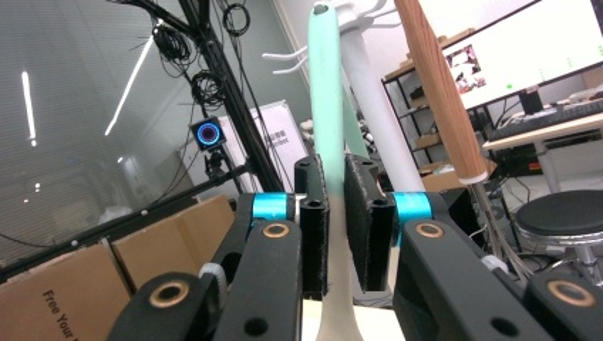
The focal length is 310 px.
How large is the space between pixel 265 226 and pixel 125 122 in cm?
304.6

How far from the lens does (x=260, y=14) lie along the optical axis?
352.9 centimetres

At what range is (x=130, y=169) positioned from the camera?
2615mm

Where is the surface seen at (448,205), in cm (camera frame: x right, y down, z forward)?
(79.1, 19.3, 165.8)

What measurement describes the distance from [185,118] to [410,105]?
7.258 feet

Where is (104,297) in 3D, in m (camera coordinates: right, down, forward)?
(-1.075, 0.700, 1.672)

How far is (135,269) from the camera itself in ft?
5.83

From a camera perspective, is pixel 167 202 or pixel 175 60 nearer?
pixel 167 202

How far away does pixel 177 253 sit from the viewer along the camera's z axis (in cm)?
191.6

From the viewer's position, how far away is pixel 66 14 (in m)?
2.59

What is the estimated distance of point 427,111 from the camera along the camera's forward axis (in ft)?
9.87

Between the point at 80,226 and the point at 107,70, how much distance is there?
1346 mm

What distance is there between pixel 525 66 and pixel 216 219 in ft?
6.37

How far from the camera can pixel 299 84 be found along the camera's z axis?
3.63 meters

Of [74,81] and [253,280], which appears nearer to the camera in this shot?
[253,280]

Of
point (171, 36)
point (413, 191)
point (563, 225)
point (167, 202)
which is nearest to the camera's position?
point (413, 191)

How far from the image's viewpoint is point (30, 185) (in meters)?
2.23
